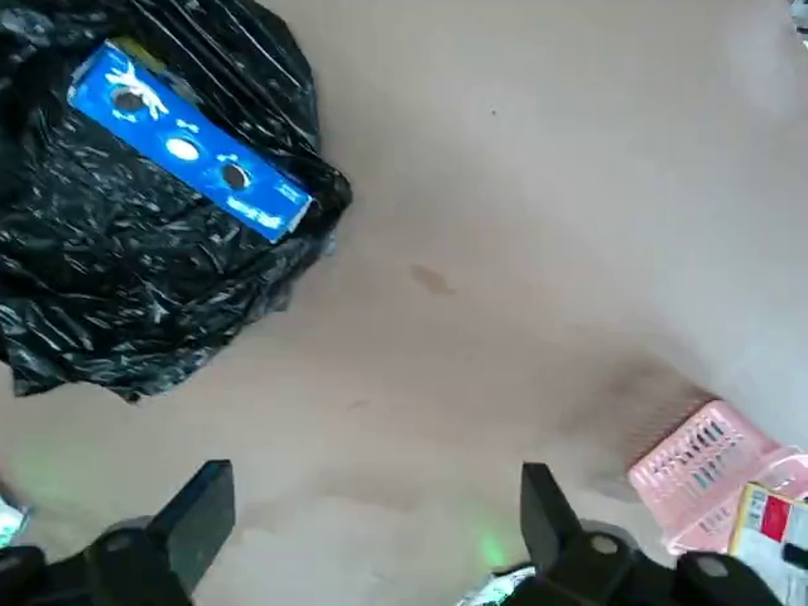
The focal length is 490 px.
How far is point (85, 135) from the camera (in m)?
0.396
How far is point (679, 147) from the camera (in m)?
0.560
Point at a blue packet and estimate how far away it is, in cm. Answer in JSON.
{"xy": [114, 89], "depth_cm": 33.5}
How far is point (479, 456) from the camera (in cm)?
79.3
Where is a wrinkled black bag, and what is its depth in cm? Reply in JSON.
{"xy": [130, 278], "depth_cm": 46.8}
